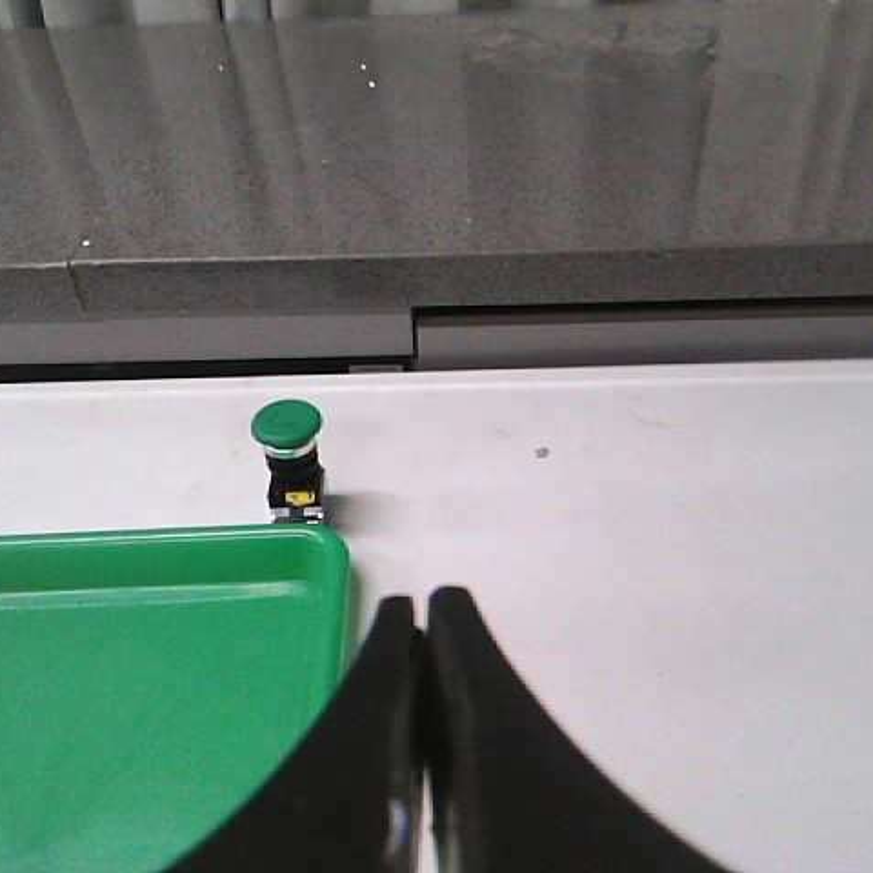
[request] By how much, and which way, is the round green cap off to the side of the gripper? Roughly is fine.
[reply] left 8 cm
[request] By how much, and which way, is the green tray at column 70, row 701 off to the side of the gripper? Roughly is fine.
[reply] left 17 cm
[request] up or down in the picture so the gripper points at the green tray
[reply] down
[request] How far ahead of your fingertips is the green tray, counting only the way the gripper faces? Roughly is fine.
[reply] ~26 cm
